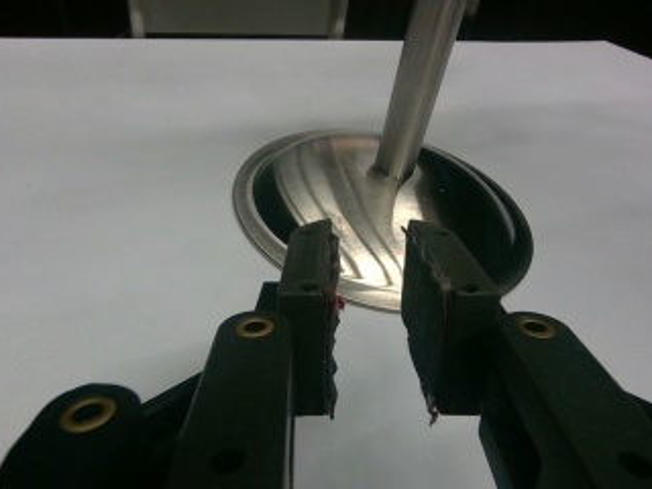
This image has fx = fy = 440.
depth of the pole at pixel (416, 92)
17.4 centimeters
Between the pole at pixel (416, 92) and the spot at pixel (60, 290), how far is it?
15.0 centimeters
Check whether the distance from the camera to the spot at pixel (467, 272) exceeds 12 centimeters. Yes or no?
No
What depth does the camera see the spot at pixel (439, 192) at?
22.3 centimeters
